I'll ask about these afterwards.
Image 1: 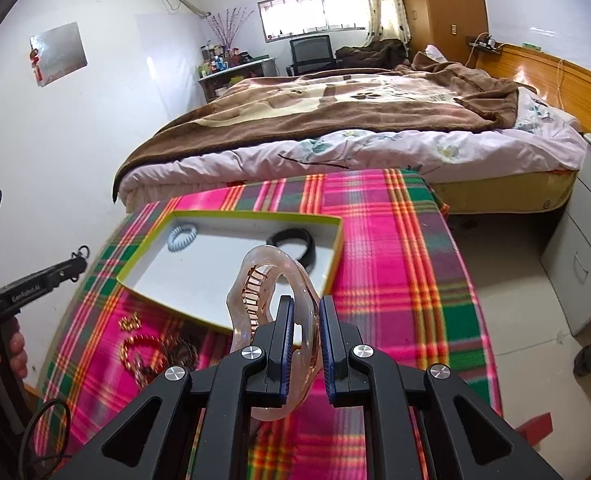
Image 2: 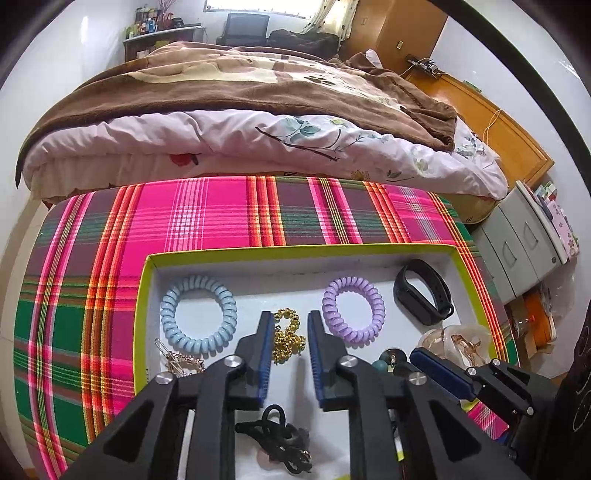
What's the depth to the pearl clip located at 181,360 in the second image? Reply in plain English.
Judging by eye, the pearl clip located at 181,360 in the second image is 11.9 cm from the camera.

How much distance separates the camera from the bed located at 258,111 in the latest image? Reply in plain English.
From the lens, the bed located at 258,111 in the latest image is about 42.3 cm away.

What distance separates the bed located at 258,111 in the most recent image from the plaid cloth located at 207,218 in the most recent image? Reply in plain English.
The 3D distance between the bed located at 258,111 in the most recent image and the plaid cloth located at 207,218 in the most recent image comes to 37.3 cm.

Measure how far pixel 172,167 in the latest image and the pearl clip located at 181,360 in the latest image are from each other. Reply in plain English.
The distance from pixel 172,167 in the latest image to the pearl clip located at 181,360 in the latest image is 44.7 cm.

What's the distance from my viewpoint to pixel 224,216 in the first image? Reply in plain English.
Along the camera's viewing axis, pixel 224,216 in the first image is 33.9 cm out.

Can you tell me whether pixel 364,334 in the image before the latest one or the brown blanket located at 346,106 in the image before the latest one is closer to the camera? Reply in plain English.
Weighing pixel 364,334 in the image before the latest one against the brown blanket located at 346,106 in the image before the latest one for camera distance, the nearer is pixel 364,334 in the image before the latest one.

